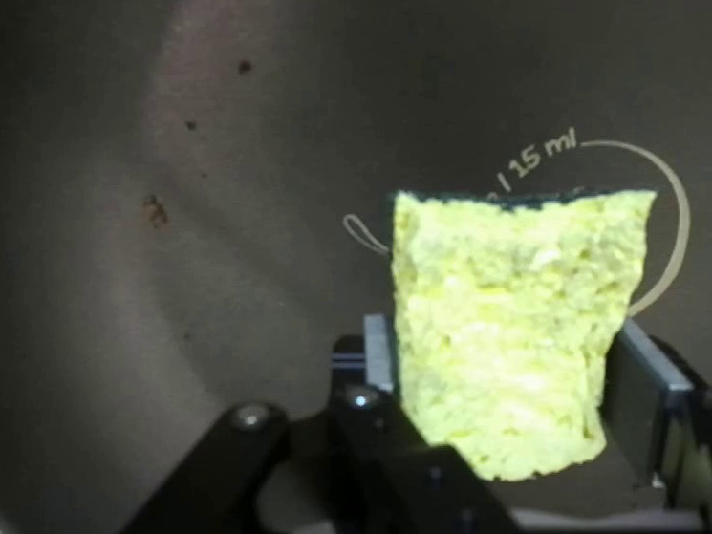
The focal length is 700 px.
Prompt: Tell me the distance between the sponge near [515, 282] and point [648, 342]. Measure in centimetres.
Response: Around 3.2 centimetres.

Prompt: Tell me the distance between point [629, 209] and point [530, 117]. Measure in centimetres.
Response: Around 4.1 centimetres.

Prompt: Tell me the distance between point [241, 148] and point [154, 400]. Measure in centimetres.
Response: Around 8.6 centimetres.

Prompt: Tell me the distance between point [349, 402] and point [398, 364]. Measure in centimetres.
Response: Around 2.3 centimetres.

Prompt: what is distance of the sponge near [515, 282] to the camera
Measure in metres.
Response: 0.147 metres, roughly.

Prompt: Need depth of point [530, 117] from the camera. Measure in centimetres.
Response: Maybe 17.5 centimetres.

